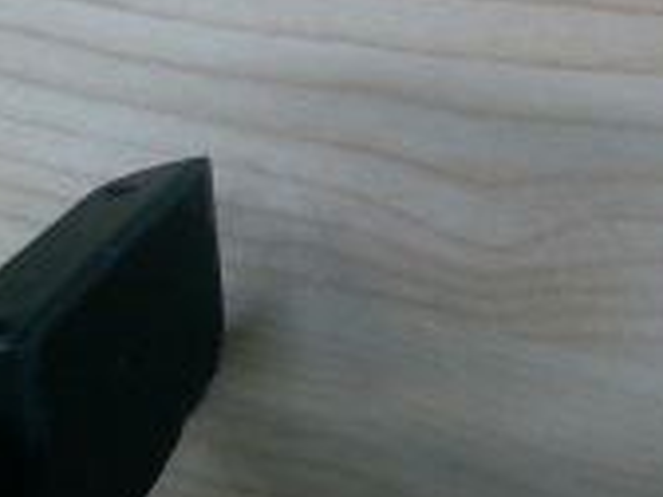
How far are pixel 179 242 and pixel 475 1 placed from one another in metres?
0.06

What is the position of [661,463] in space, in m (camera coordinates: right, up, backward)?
(0.038, -0.025, -0.098)

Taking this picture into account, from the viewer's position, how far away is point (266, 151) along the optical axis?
0.12 m

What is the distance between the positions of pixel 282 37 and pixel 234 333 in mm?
44

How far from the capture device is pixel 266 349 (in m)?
0.11

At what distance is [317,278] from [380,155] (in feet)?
0.06

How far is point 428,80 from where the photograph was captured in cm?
11.9

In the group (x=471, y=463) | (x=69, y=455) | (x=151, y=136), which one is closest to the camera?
(x=69, y=455)

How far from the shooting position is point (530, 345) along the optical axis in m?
0.10

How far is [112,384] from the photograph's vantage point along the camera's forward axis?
76 millimetres

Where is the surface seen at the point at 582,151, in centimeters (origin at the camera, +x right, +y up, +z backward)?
(3.4, 1.3, -11.1)

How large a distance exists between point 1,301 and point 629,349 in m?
0.07

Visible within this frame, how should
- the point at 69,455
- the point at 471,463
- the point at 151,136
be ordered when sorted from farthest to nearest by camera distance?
the point at 151,136, the point at 471,463, the point at 69,455

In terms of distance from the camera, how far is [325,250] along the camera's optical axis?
113 mm

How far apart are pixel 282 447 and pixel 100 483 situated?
34mm

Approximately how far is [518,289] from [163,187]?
4.6cm

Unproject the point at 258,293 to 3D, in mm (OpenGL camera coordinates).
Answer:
(-9, -5, -112)

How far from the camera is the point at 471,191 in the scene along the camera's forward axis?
0.11 meters

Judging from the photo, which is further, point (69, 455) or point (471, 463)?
point (471, 463)

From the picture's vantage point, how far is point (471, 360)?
105 mm

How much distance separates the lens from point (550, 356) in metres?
0.10

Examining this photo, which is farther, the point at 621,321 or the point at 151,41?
the point at 151,41
